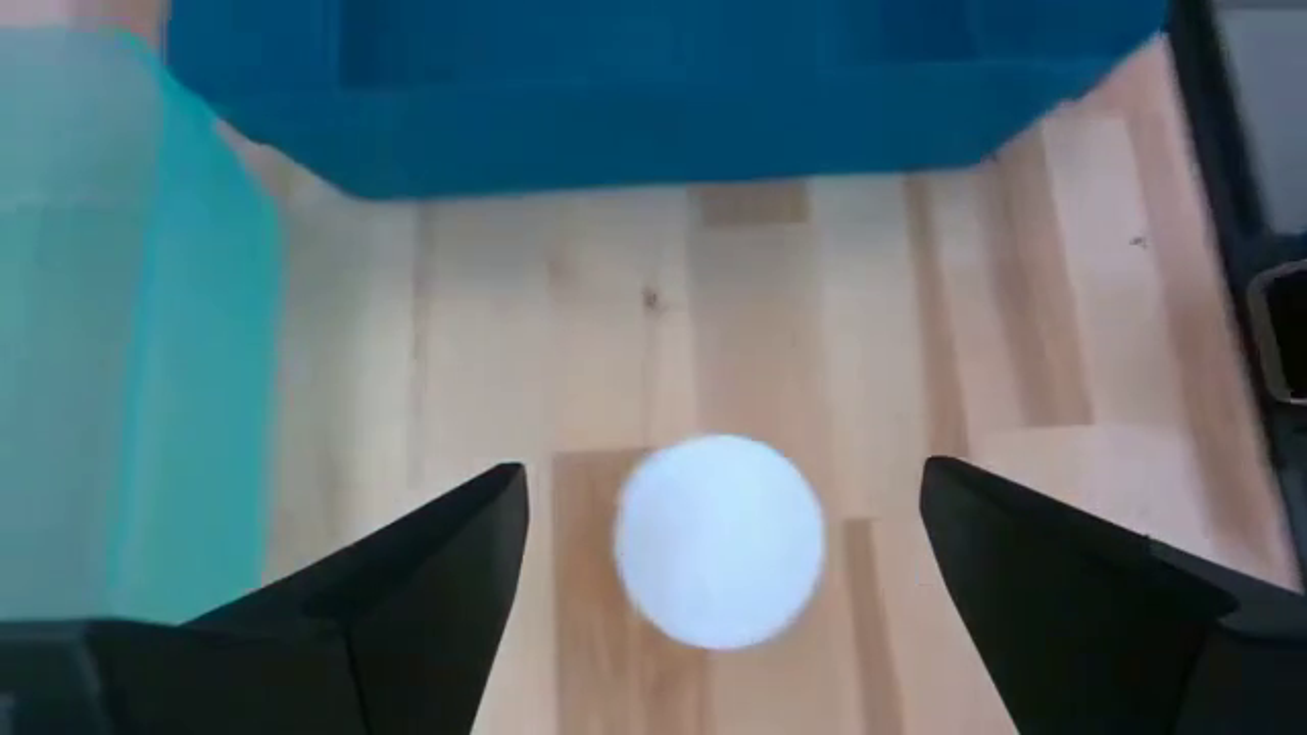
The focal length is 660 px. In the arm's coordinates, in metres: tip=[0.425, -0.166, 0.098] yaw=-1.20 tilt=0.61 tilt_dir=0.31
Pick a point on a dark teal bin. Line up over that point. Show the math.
Dark teal bin: at (429, 99)
Where the gripper would land: (700, 504)
Offset right in the image ≈ -0.067 m
Offset up in the image ≈ 0.101 m
Image right, in the arm's axes = (cos(yaw), sin(yaw)) = (cos(-1.20), sin(-1.20)) = (0.362, -0.932)
Image up, in the arm's axes = (-sin(yaw), cos(yaw)) = (0.932, 0.362)
Move = offset right * image right + offset up * image up = -0.067 * (0.362, -0.932) + 0.101 * (0.932, 0.362) = (0.070, 0.099) m
New position = tip + move = (0.425, -0.166) + (0.070, 0.099) = (0.495, -0.067) m
Distance to move = sqrt(0.070^2 + 0.099^2) = 0.121 m
Lined up to begin with (within 0.02 m)? 0.121 >= 0.02, so no
